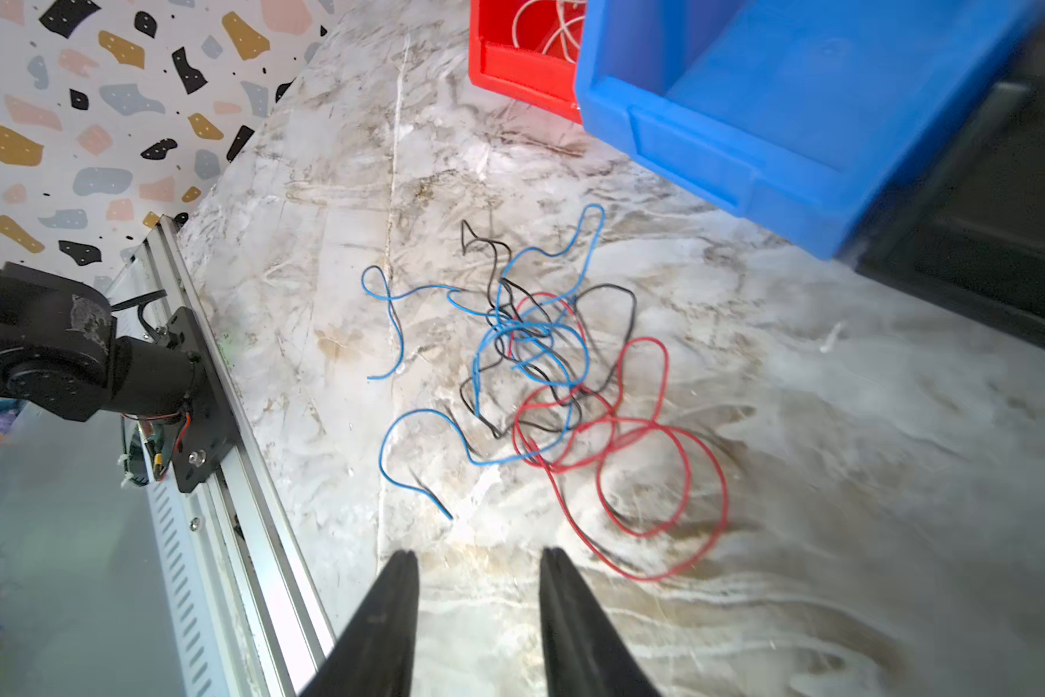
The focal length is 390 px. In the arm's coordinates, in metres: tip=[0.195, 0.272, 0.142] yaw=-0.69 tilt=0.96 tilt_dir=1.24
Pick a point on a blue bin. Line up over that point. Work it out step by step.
Blue bin: pixel (787, 105)
Spot straight below the gripper: (589, 548)
Gap right in the image ≈ 0.136 m
Gap up in the image ≈ 0.219 m
Image right, in the arm's axes = (cos(yaw), sin(yaw)) = (cos(-0.69), sin(-0.69)) = (0.771, -0.637)
Image up, in the arm's axes = (-sin(yaw), cos(yaw)) = (0.637, 0.771)
Move = gap right * image right + gap up * image up = 0.136 * (0.771, -0.637) + 0.219 * (0.637, 0.771) = (0.244, 0.082) m
Target = tip + move = (0.195, 0.272) + (0.244, 0.082) = (0.439, 0.354) m
Length of the move = sqrt(0.244^2 + 0.082^2) = 0.257 m
Lined up to begin with (within 0.02 m)? 0.257 >= 0.02, so no
